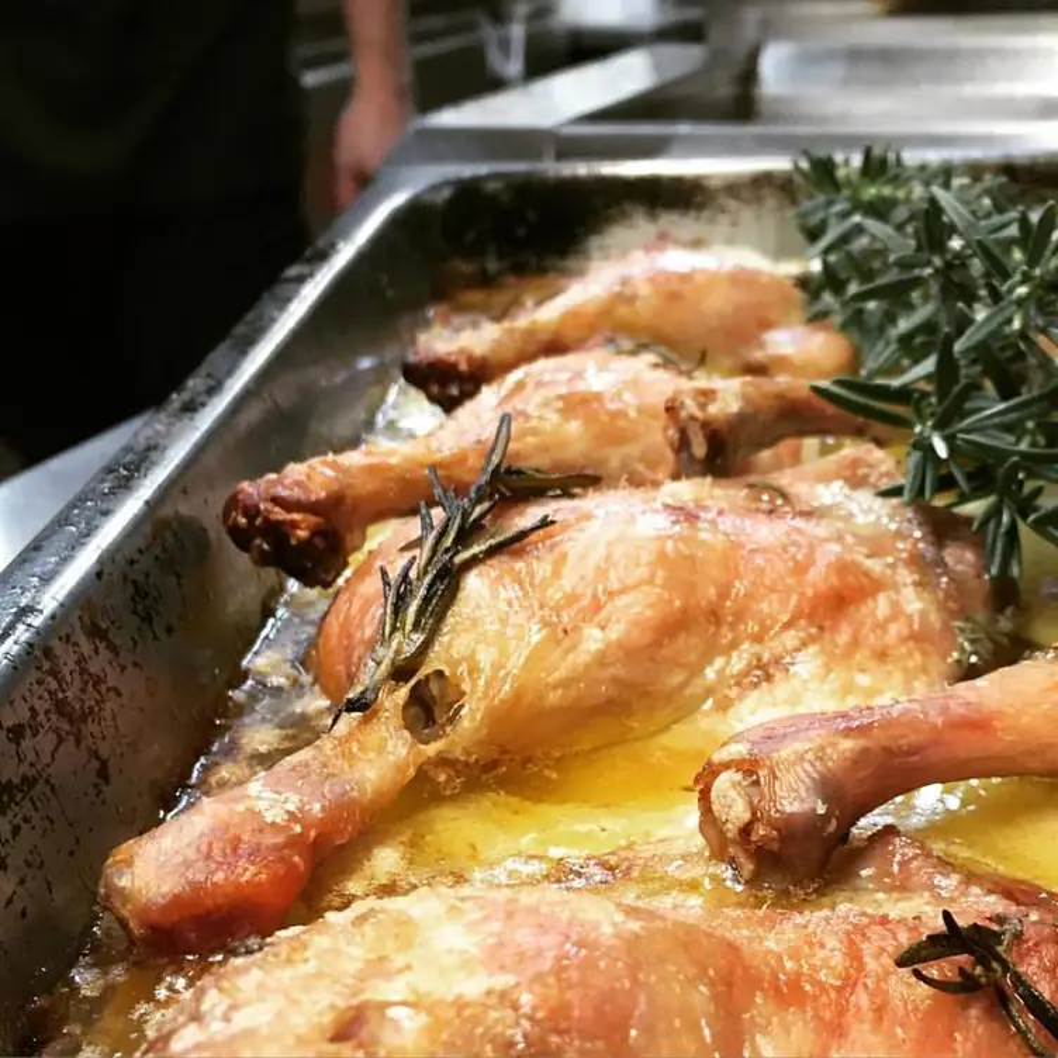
> How far away from the viewer does the rosemary sprig located at column 446, row 563 sit (inches)? Format: JSON
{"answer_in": 15.2}
